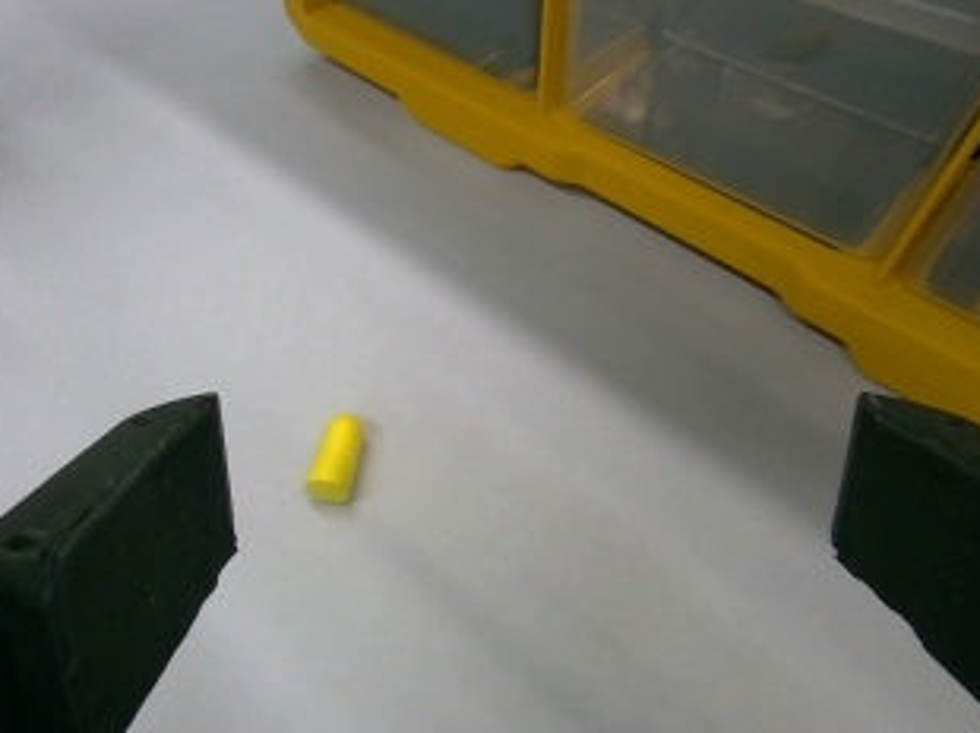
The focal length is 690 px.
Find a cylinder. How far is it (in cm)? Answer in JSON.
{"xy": [336, 459], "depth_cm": 18.4}
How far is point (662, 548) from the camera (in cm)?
17.6
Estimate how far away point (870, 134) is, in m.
0.17
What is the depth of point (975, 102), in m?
0.15
